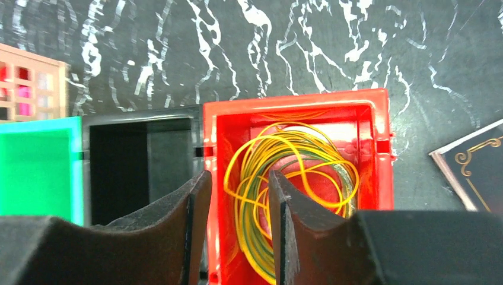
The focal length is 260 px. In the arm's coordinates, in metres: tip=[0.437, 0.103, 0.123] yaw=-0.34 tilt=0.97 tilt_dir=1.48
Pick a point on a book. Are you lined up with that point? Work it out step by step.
Book: at (468, 160)
Where the gripper would land if lowered straight down: (278, 168)
Gap right in the picture ≈ 0.146 m
Gap up in the picture ≈ 0.007 m
Picture right, in the arm's axes = (cos(yaw), sin(yaw)) = (cos(-0.34), sin(-0.34)) = (0.943, -0.333)
Picture up, in the arm's axes = (-sin(yaw), cos(yaw)) = (0.333, 0.943)
Move = gap right × picture right + gap up × picture up = 0.146 × (0.943, -0.333) + 0.007 × (0.333, 0.943) = (0.140, -0.042) m
Goal = tip + move = (0.437, 0.103) + (0.140, -0.042) = (0.577, 0.061) m
Length of the move = √(0.140² + (-0.042)²) = 0.146 m
Lined up (within 0.02 m)? 0.146 ≥ 0.02, so no
